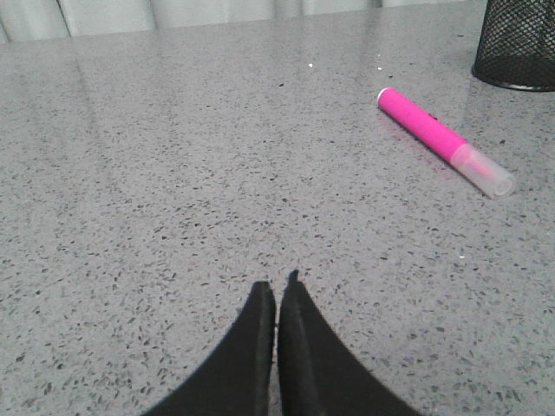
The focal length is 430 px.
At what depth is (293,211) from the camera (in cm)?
22.8

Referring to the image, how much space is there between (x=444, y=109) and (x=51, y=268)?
28.0 cm

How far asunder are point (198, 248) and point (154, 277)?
25mm

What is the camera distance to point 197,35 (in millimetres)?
525

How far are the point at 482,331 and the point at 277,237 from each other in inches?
3.80

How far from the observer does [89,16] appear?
51.2 cm

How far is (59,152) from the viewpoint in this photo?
0.298 m

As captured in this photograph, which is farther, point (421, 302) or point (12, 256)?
point (12, 256)

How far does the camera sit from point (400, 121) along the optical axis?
301mm

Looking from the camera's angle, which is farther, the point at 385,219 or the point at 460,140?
the point at 460,140

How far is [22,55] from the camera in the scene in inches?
19.73

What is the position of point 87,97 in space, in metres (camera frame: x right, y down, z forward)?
(-0.169, -0.083, 0.381)

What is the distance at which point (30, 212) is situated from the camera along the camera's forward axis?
24.0cm

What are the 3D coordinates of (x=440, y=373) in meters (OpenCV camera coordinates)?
(0.056, 0.063, 0.150)

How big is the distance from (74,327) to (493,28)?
1.193 feet

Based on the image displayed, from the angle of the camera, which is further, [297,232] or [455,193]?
[455,193]

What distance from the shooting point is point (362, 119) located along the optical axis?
0.317 m

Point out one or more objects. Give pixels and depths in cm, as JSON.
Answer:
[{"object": "bin", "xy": [519, 44], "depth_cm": 34.3}, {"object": "pen", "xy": [444, 141], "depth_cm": 25.9}]
